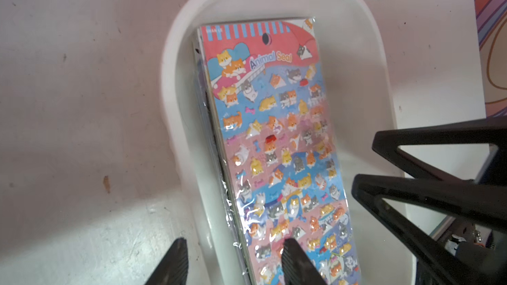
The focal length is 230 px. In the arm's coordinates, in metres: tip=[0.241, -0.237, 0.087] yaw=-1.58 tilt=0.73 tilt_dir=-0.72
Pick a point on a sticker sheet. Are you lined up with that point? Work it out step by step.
Sticker sheet: at (263, 67)
Where the gripper would land if lowered vertically: (179, 207)
Gap right in the picture: about 0.044 m
Gap up in the picture: about 0.088 m
Picture right, in the arm's axes = (cos(yaw), sin(yaw)) = (cos(-1.58), sin(-1.58)) = (-0.009, -1.000)
Picture up, in the arm's axes = (-sin(yaw), cos(yaw)) = (1.000, -0.009)
Move = gap right * picture right + gap up * picture up = 0.044 * (-0.009, -1.000) + 0.088 * (1.000, -0.009) = (0.088, -0.045) m
Target = tip + move = (0.241, -0.237) + (0.088, -0.045) = (0.329, -0.282) m
Distance to move = sqrt(0.088^2 + (-0.045)^2) = 0.099 m
Lined up (within 0.02 m)? 0.099 >= 0.02, so no
